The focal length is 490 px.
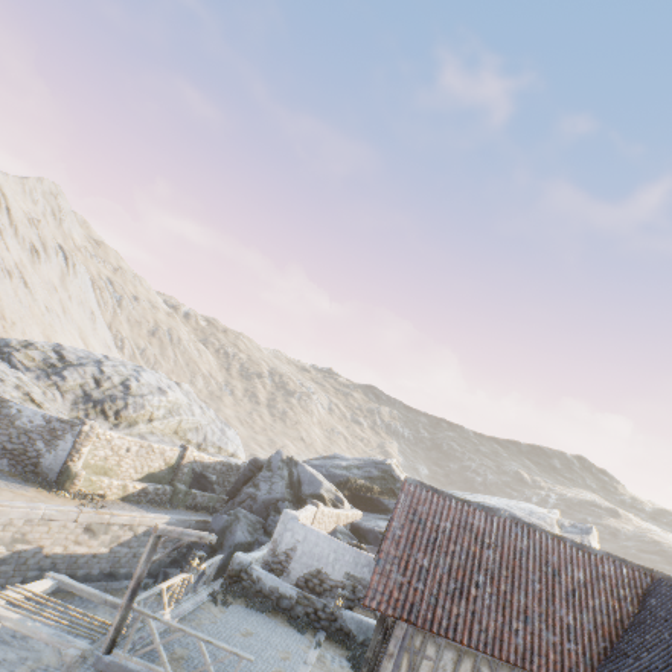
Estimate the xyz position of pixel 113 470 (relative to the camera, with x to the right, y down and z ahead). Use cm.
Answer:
(-1091, 692, 2530)

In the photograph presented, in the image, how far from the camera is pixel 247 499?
27.2m

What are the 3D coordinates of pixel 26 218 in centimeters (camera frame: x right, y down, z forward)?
(-4832, -1769, 8705)

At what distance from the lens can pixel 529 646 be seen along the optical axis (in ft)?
33.9

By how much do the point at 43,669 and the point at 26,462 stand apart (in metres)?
10.6

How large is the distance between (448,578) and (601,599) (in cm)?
429

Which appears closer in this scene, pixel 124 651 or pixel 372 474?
pixel 124 651

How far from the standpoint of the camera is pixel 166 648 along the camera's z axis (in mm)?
12003

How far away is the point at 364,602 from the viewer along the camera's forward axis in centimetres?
1073

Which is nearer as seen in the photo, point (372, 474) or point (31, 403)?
point (31, 403)

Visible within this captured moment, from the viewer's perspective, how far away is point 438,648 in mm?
10396

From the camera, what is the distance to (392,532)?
41.3 ft

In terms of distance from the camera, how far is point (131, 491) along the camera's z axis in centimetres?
2531

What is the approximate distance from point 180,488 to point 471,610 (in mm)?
20303

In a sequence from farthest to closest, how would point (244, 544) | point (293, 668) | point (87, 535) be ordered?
point (244, 544) → point (87, 535) → point (293, 668)

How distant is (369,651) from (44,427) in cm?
1856

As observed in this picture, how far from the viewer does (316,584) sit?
56.2 feet

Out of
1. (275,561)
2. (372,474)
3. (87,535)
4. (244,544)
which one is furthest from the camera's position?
(372,474)

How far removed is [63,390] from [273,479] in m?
13.7

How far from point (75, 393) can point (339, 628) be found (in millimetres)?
22911

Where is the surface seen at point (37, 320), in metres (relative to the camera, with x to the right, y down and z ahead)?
(-35.19, -1.13, 63.98)

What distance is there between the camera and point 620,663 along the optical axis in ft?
31.8
